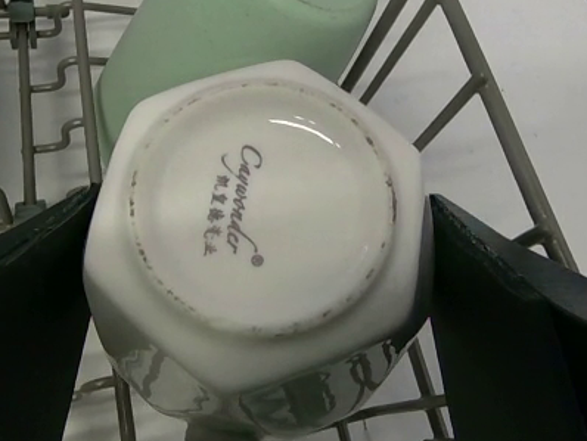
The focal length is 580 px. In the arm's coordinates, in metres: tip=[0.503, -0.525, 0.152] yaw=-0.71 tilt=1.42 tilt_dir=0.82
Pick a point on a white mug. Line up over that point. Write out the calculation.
White mug: pixel (257, 264)
Where the gripper would land: (264, 205)
Offset right in the picture ≈ -0.012 m
Offset up in the picture ≈ -0.031 m
Picture right, in the arm's axes = (cos(yaw), sin(yaw)) = (cos(-0.71), sin(-0.71)) = (0.758, -0.652)
Picture up, in the arm's axes = (-sin(yaw), cos(yaw)) = (0.652, 0.758)
Move = offset right × picture right + offset up × picture up = -0.012 × (0.758, -0.652) + (-0.031) × (0.652, 0.758) = (-0.029, -0.016) m
Target = tip + move = (0.503, -0.525) + (-0.029, -0.016) = (0.474, -0.541) m
Distance to move = √((-0.029)² + (-0.016)²) = 0.033 m
Lined up already (within 0.02 m)? 0.033 ≥ 0.02, so no
